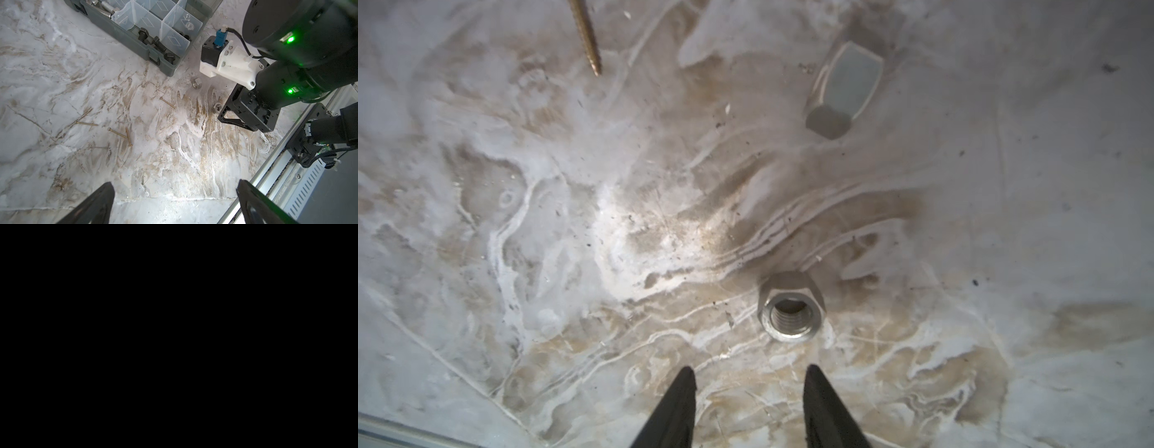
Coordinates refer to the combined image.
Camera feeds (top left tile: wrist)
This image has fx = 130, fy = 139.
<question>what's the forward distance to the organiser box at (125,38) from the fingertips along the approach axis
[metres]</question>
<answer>0.255</answer>
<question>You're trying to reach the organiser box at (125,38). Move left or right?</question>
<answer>left</answer>
